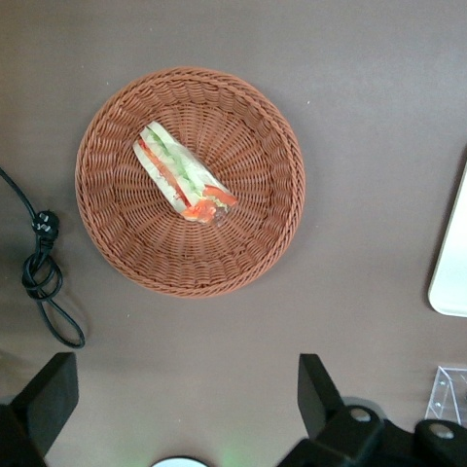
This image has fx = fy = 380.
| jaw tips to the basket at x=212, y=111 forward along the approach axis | 35.7 cm |
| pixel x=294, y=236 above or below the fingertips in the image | above |
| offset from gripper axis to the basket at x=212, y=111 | right by 0.6 cm and up by 16.1 cm |
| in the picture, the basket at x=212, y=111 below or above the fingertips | above |
